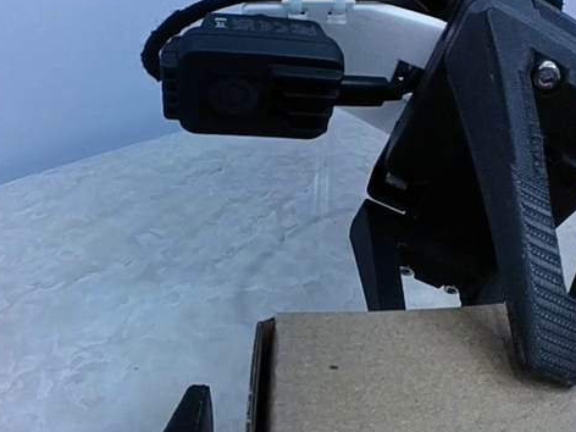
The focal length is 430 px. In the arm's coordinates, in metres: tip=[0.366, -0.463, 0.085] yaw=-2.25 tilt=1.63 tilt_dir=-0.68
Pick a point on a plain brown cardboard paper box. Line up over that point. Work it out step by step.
Plain brown cardboard paper box: at (413, 393)
Going straight down, the gripper lands: below the picture
Error right in the picture ≈ 0.028 m
Error up in the picture ≈ -0.022 m (as if seen from straight overhead; perspective puts the point's pixel above the landing spot)
Picture right, in the arm's axes = (cos(yaw), sin(yaw)) = (cos(-2.25), sin(-2.25)) = (-0.628, -0.778)
Picture up, in the arm's axes = (-sin(yaw), cos(yaw)) = (0.778, -0.628)
Move = error right × picture right + error up × picture up = 0.028 × (-0.628, -0.778) + (-0.022) × (0.778, -0.628) = (-0.035, -0.008) m
Goal = tip + move = (0.366, -0.463) + (-0.035, -0.008) = (0.331, -0.471) m
Distance to move = √((-0.035)² + (-0.008)²) = 0.036 m
Lined up already (within 0.02 m)? 0.036 ≥ 0.02, so no
